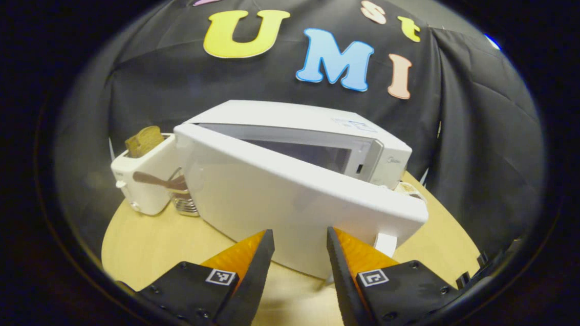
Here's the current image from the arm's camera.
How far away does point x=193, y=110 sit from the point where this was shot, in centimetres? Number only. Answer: 57.5
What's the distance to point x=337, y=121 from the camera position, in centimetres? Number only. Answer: 34.8
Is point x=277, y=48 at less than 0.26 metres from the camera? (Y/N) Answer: N.
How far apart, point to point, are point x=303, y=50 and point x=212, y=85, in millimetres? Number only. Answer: 411
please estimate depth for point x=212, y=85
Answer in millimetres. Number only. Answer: 543
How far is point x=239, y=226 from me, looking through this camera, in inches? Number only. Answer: 9.8
